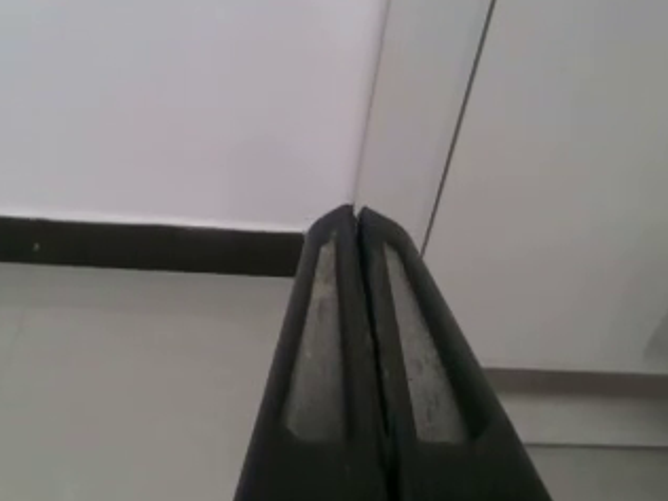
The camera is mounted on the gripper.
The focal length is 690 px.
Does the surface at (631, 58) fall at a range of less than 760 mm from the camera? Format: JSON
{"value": true}

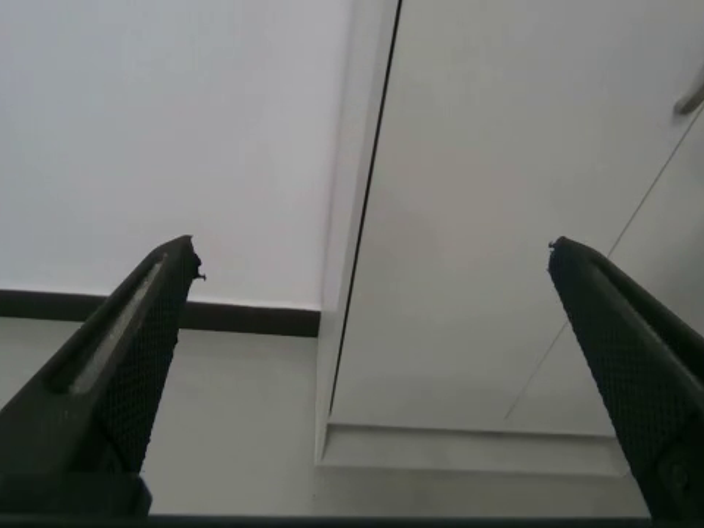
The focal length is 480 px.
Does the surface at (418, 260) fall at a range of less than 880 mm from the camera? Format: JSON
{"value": true}

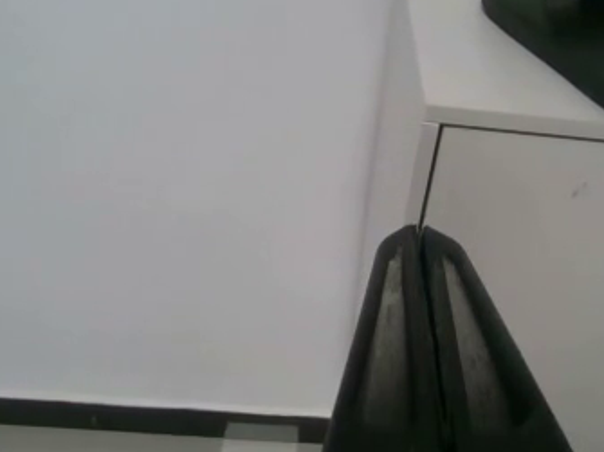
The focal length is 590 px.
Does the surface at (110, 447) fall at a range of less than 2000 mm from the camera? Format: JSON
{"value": true}

